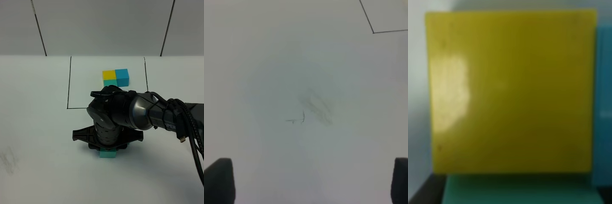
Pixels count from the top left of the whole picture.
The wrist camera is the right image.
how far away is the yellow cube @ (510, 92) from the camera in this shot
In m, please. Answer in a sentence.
The distance between the camera and the yellow cube @ (510, 92) comes out to 0.090 metres.

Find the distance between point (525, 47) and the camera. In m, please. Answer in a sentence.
Point (525, 47) lies at roughly 0.088 metres from the camera.

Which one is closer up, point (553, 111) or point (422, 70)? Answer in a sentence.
Of the two, point (553, 111) and point (422, 70), the one nearest the camera is point (553, 111).

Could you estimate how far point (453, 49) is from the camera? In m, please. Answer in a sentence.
Along the camera's viewing axis, point (453, 49) is 0.087 metres out.

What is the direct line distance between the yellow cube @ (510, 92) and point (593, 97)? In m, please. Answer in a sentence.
In the real scene, the yellow cube @ (510, 92) and point (593, 97) are separated by 0.020 metres, point to point.

